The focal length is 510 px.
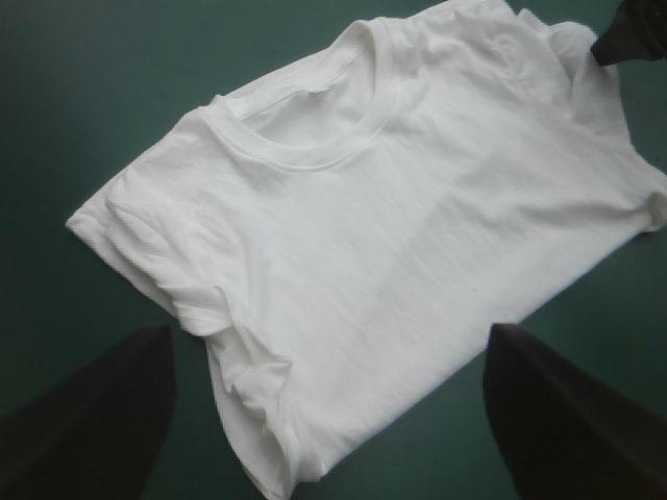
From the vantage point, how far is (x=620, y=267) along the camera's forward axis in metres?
0.437

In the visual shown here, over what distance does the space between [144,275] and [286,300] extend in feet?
0.358

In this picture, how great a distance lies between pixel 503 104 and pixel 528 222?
11.7cm

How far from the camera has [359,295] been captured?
0.406m

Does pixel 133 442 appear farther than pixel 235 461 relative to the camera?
No

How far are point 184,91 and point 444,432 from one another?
13.85 inches

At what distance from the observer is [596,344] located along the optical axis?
1.351ft

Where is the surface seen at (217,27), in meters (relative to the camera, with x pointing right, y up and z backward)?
(-0.105, 0.184, -0.485)

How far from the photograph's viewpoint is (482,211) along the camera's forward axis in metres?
0.441

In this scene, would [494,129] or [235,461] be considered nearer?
[235,461]

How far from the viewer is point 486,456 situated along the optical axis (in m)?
0.375

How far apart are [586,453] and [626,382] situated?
1.271ft

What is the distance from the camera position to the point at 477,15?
500 millimetres

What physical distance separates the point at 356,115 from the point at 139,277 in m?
0.229

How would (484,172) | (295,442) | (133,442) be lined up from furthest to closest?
1. (484,172)
2. (295,442)
3. (133,442)

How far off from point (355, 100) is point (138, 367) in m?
0.396

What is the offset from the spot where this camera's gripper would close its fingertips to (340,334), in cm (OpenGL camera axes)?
(0.7, -5.3, -27.3)

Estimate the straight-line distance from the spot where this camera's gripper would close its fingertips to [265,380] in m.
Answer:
0.248

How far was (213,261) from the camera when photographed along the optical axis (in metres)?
0.395

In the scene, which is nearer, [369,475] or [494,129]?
[369,475]

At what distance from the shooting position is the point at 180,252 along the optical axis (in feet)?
1.271

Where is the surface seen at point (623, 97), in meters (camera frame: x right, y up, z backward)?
(0.282, 0.122, -0.500)

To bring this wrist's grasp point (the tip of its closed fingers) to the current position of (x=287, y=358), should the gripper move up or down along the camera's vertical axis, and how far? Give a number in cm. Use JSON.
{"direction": "down", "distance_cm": 6.2}

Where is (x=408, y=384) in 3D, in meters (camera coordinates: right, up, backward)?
(0.058, -0.120, -0.385)

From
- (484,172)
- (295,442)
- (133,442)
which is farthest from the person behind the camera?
(484,172)

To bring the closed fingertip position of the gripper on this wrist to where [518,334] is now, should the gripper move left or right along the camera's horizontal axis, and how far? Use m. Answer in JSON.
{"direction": "right", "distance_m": 0.038}

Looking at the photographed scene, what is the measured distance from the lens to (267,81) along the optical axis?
18.25 inches
